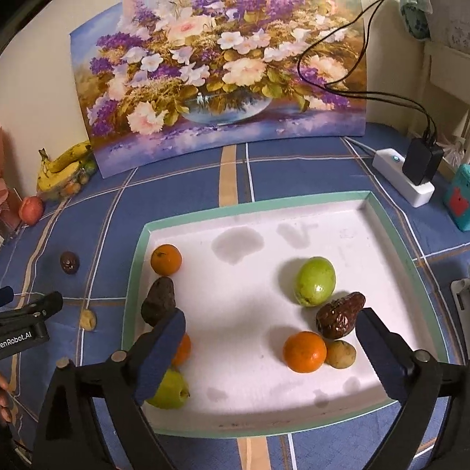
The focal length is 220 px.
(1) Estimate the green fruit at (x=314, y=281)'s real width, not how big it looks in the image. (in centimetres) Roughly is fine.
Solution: 4
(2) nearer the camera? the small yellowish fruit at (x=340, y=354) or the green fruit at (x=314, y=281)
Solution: small yellowish fruit
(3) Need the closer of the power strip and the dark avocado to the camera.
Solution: dark avocado
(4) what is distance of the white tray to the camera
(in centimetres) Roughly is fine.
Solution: 25
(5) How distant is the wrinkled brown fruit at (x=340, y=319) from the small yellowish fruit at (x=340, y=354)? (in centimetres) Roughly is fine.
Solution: 3
